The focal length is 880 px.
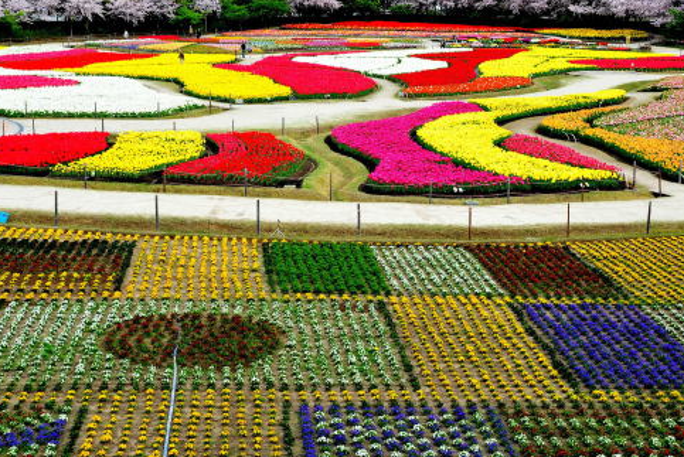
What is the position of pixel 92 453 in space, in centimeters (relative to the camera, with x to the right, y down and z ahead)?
(-444, 401, 1576)

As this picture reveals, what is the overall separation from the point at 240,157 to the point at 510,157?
11.3 m

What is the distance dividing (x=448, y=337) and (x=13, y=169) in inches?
815

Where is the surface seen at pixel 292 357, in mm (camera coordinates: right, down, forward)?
(-1114, 2890, 19919)

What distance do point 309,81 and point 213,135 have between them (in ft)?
68.4

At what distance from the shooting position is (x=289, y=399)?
18.1m

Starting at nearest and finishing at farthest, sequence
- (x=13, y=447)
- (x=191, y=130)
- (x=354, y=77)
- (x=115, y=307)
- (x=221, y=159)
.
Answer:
(x=13, y=447)
(x=115, y=307)
(x=221, y=159)
(x=191, y=130)
(x=354, y=77)

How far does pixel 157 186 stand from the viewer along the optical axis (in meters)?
33.4

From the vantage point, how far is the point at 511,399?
1831 cm

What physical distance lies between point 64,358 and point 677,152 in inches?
1197

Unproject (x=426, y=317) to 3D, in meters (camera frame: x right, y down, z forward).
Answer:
(2.13, 2.24, 22.39)

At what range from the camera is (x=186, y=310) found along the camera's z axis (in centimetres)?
2220

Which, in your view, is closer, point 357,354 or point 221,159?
point 357,354

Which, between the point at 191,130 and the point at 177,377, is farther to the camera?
the point at 191,130

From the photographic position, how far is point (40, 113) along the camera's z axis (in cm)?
4780

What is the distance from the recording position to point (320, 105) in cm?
5474

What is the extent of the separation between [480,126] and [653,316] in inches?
892

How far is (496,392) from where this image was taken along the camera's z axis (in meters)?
18.6

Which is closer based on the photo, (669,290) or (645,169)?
(669,290)

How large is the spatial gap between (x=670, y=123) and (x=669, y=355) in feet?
98.7

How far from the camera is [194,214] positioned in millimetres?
29680

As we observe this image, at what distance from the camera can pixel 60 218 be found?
28.9 m

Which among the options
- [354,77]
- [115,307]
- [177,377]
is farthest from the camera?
[354,77]
